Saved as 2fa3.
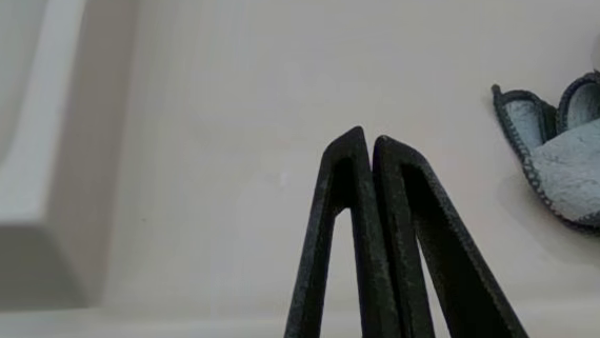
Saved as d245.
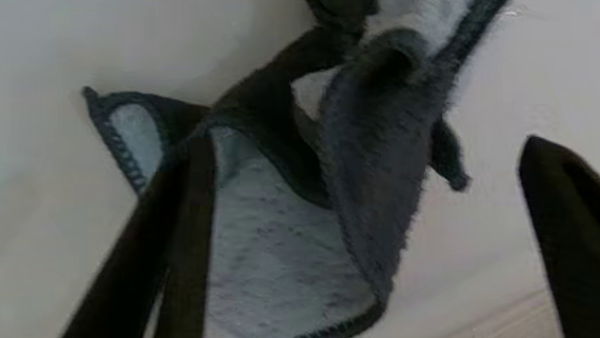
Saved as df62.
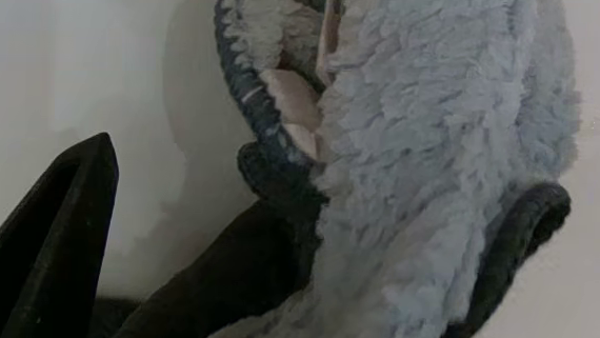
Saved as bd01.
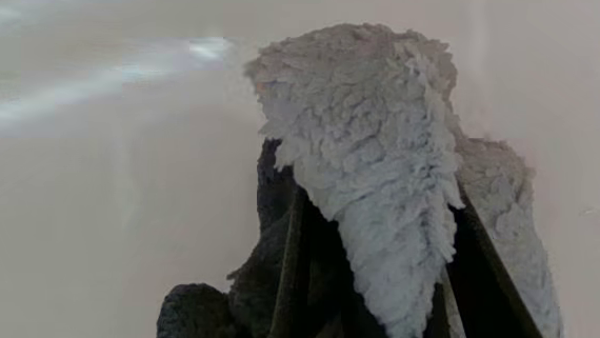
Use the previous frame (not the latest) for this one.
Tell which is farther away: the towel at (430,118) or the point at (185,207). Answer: the point at (185,207)
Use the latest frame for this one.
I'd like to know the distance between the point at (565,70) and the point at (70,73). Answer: 17 cm
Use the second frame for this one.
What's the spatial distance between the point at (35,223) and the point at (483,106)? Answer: 16 cm
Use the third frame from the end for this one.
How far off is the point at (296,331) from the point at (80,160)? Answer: 8 cm
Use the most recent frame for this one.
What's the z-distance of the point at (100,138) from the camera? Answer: 24 cm
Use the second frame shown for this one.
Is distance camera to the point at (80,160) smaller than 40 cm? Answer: yes
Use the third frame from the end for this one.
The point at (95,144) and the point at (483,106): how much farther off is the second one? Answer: 4 cm
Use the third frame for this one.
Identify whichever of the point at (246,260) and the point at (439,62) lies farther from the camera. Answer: the point at (246,260)
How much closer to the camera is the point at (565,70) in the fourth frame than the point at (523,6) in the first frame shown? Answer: 12 cm
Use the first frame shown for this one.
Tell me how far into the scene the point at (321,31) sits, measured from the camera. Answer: 34 cm
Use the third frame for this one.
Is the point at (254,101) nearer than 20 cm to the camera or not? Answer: yes
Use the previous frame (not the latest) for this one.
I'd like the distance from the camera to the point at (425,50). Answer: 10 cm
